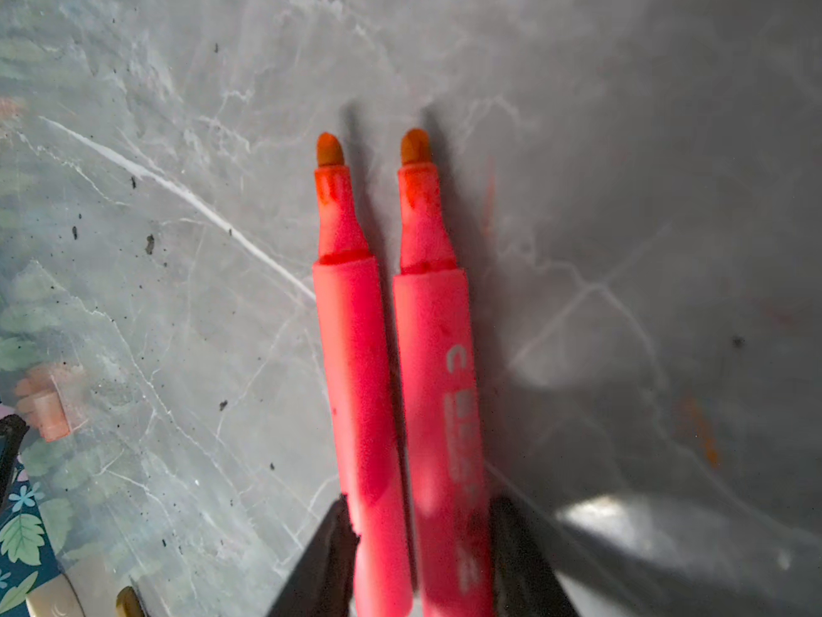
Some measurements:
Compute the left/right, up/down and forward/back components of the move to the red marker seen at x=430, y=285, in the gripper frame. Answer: Right by 0.3 cm, then up by 5.0 cm, then forward by 1.0 cm.
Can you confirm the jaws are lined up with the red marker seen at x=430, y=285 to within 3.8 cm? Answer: No.
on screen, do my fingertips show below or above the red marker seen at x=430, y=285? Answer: Below.
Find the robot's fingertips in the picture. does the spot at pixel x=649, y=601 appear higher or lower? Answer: Lower.
